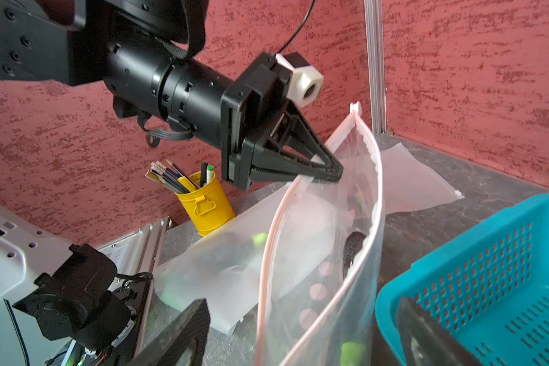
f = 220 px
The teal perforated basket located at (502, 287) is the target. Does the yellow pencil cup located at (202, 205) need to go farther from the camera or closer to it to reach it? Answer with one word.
Closer.

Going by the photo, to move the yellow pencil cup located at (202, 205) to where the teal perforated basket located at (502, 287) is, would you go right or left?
Right.

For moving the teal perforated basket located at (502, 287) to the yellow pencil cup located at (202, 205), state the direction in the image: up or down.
Up.

